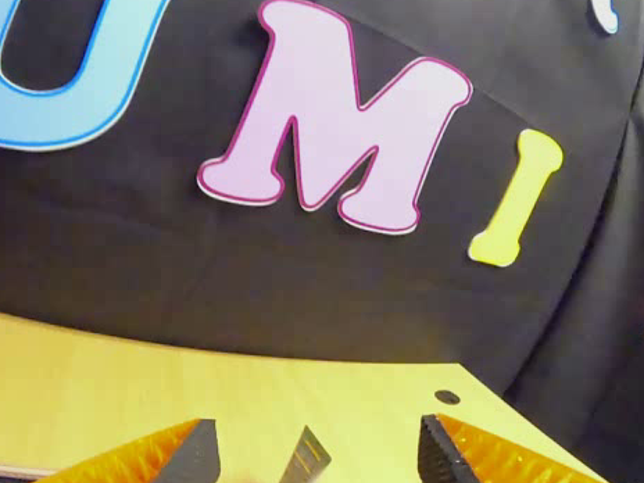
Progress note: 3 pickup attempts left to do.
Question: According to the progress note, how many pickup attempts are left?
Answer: There are 3 pickup attempts left.

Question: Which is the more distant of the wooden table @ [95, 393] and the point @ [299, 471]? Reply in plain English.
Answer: The wooden table is further.

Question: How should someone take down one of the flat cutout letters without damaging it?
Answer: Hold it by its edges and peel it away slowly so it doesn't bend or tear.

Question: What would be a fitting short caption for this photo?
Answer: Colorful letters above a tabletop

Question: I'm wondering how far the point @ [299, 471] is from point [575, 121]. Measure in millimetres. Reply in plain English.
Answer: It's about 845 mm.

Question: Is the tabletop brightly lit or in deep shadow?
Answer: The tabletop is brightly lit.

